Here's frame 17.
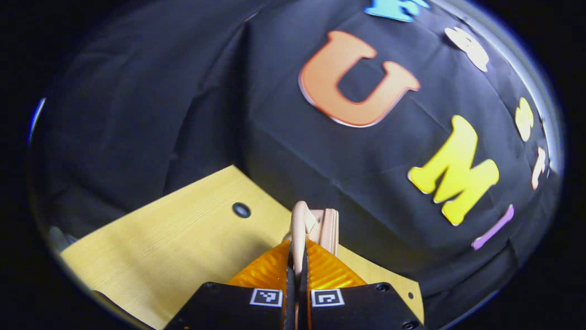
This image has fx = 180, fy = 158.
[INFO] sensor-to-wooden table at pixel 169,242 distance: 202 millimeters.
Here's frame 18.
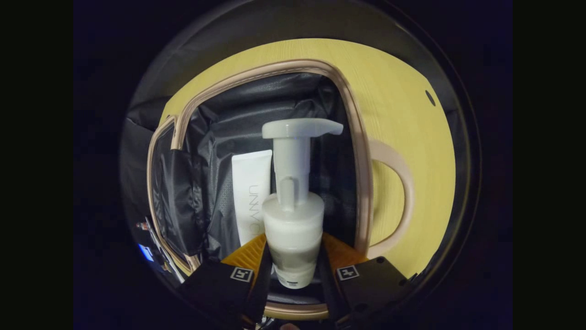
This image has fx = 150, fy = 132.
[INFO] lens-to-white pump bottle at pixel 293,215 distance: 86 millimeters.
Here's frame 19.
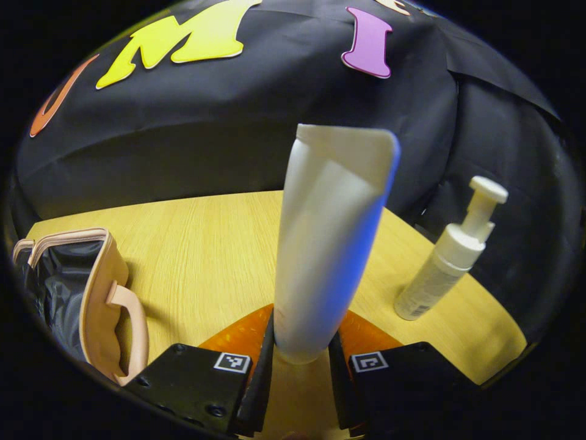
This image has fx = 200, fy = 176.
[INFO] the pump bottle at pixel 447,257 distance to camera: 117 millimeters.
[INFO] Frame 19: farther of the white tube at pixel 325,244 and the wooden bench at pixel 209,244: The wooden bench.
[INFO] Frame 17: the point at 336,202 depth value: 453 millimeters.
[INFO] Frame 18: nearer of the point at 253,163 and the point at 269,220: The point at 269,220.
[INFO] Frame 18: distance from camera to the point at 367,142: 99 millimeters.
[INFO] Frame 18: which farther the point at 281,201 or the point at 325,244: The point at 325,244.
